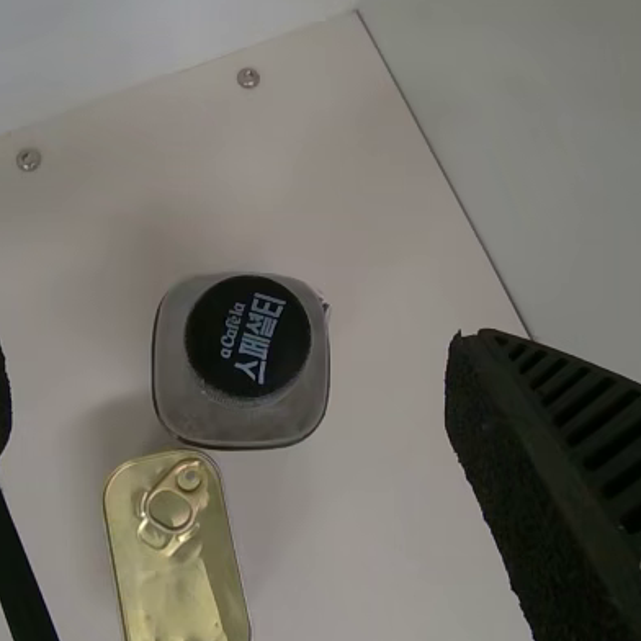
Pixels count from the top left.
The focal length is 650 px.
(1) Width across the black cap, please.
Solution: 0.037 meters
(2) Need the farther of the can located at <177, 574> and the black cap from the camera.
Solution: The can
